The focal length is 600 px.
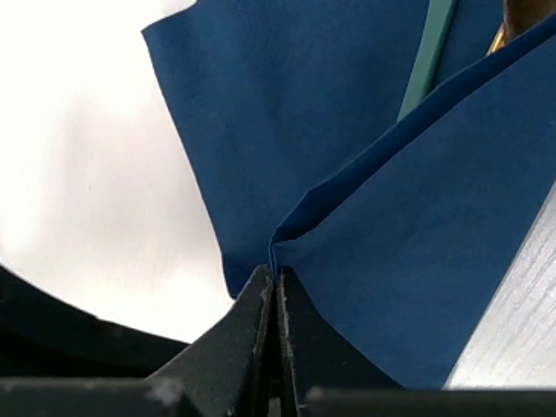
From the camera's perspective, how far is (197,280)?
28.8cm

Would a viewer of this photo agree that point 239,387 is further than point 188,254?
No

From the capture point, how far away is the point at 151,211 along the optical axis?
29.5 cm

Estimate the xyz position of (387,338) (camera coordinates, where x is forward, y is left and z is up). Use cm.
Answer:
(17.3, -3.2, -3.8)

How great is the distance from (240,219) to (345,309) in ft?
0.329

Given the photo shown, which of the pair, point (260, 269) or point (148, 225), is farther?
point (148, 225)

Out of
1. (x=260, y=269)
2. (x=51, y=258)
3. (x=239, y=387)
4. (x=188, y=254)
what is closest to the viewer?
(x=239, y=387)

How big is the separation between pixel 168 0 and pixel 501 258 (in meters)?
0.166

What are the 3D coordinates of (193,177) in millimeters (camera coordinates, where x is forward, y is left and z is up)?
(269, 38, 14)

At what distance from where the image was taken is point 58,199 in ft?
1.138

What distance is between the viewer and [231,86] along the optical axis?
23.7 cm

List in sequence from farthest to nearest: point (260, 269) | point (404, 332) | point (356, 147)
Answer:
point (356, 147)
point (404, 332)
point (260, 269)

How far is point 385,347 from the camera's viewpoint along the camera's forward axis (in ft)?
0.574

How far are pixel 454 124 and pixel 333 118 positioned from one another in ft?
0.233

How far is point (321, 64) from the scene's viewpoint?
0.209 m

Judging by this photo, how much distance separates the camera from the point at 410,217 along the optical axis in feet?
0.499

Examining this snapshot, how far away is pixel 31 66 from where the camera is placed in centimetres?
32.5

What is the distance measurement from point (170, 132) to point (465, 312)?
0.504 feet

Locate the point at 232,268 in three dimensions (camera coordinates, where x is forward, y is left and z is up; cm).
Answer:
(26.6, 2.0, -2.6)

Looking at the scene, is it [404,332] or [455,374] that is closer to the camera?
[404,332]

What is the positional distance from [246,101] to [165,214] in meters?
0.083

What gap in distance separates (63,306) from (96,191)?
0.173 meters

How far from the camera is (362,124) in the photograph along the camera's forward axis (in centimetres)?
20.4
